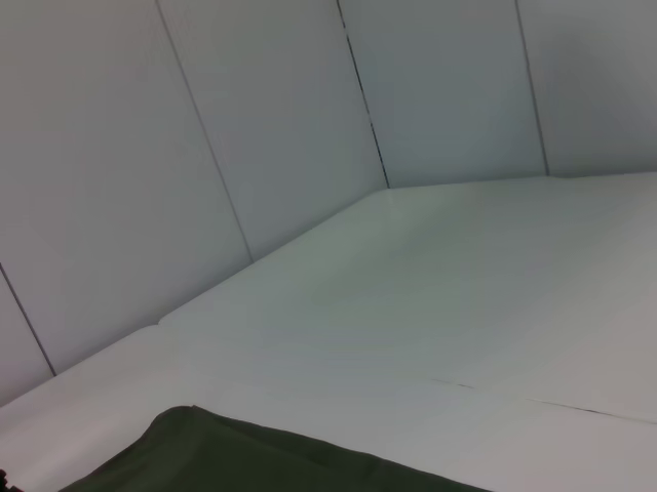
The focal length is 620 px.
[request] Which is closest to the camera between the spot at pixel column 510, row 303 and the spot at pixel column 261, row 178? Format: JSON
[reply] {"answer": "spot at pixel column 510, row 303"}
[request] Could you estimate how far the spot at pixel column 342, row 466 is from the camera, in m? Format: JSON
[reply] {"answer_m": 0.507}
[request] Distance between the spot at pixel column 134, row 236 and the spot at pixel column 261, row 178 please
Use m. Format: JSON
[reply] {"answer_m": 0.265}
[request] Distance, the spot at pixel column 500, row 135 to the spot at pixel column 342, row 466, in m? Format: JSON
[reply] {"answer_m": 0.762}
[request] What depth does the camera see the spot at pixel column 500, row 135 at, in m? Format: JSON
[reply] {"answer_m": 1.104}
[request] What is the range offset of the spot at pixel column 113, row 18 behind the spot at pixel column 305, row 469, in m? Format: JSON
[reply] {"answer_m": 0.439}
